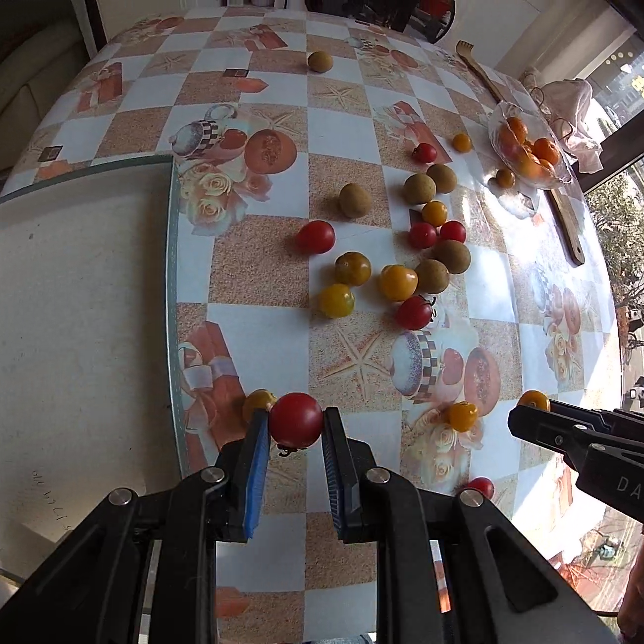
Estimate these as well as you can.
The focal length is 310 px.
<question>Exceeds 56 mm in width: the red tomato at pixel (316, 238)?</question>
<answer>No.</answer>
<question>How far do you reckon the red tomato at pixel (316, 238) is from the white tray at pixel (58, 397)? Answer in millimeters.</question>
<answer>200</answer>
